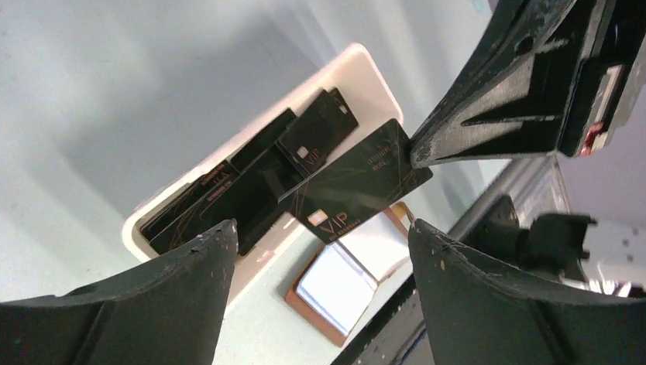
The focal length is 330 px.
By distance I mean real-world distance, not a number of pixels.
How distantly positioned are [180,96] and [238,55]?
0.07 metres

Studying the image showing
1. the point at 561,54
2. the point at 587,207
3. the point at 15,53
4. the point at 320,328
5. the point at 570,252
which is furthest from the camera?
the point at 587,207

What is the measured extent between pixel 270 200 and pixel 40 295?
0.596 feet

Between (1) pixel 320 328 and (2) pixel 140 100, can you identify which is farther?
(1) pixel 320 328

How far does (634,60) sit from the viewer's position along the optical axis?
14.4 cm

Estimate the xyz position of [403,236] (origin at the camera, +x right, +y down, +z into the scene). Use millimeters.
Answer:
(96, 64, 393)

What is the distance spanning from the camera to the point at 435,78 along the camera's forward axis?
0.48 m

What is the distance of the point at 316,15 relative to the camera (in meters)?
0.37

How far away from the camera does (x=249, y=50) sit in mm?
327

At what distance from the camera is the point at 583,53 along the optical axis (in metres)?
0.15

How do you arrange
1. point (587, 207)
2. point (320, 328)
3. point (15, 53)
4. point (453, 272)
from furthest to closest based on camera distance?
point (587, 207) → point (320, 328) → point (15, 53) → point (453, 272)

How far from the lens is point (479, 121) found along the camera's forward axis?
0.18 metres

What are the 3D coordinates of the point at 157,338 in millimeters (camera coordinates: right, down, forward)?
(-39, 37, 79)

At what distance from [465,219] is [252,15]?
0.40 meters

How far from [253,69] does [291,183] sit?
118 mm

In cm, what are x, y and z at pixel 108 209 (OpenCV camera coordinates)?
(-16.8, 2.1, 25.9)

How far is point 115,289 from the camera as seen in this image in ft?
0.24

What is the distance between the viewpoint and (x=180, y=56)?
0.29 metres

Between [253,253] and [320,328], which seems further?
[320,328]

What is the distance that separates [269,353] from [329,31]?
353 mm

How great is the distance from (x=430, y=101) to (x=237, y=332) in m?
0.38

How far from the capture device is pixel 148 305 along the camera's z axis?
0.07m

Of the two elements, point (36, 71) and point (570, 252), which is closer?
point (36, 71)
